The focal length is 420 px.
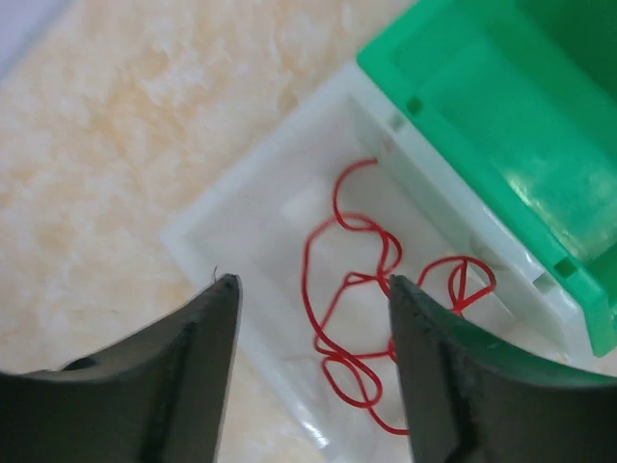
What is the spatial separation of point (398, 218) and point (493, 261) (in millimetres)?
74

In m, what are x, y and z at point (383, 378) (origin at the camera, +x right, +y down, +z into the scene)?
(0.044, 0.087, 0.245)

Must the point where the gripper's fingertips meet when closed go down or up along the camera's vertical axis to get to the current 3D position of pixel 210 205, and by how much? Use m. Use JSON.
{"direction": "up", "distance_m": 0.031}

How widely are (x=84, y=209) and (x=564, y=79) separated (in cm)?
31.7

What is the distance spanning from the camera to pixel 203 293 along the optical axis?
12.4 cm

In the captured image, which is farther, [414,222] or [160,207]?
[160,207]

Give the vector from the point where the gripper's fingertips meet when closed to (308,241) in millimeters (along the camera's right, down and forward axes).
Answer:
(-1, -13, 110)

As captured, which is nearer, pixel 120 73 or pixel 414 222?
pixel 414 222

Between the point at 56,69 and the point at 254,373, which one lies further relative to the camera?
the point at 56,69

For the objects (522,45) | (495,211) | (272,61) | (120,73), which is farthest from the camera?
(120,73)

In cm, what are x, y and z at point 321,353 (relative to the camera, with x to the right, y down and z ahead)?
(0.8, 7.4, 25.3)

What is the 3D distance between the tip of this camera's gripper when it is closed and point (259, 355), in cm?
5.3

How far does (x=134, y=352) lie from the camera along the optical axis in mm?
80

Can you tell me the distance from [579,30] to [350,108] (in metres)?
0.14

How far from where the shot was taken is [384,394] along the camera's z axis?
9.63 inches

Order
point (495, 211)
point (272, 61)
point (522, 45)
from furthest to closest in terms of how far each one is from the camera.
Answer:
point (272, 61), point (522, 45), point (495, 211)

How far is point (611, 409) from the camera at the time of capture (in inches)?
1.61

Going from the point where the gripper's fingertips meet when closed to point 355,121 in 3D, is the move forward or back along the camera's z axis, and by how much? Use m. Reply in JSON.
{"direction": "forward", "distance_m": 0.054}

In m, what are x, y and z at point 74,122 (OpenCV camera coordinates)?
(-0.167, -0.078, 0.297)

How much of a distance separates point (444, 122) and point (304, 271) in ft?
0.41

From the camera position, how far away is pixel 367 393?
245 millimetres

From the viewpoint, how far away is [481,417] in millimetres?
65

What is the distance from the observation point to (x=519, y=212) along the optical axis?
165 mm

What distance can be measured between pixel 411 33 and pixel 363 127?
0.05m

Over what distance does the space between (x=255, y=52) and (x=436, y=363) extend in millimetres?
244

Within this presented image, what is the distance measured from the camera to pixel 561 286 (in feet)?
0.53

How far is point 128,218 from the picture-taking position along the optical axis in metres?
0.28
